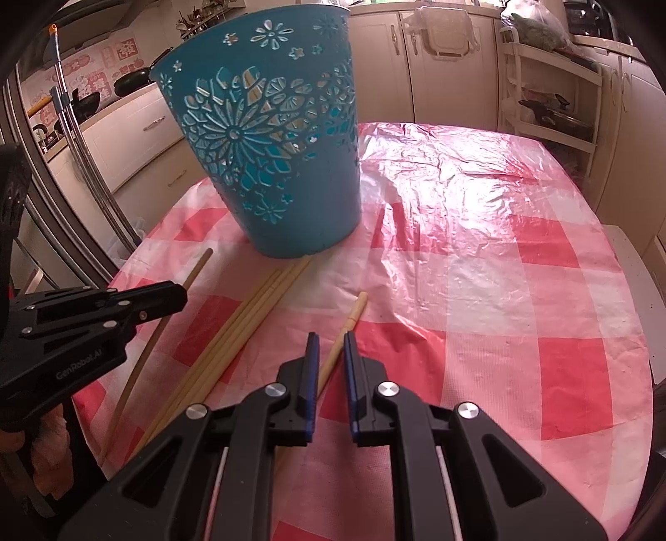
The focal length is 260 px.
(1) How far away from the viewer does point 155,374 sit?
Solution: 13.5 centimeters.
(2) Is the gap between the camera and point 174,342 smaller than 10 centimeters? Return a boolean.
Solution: False
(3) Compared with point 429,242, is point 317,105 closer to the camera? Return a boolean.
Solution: True
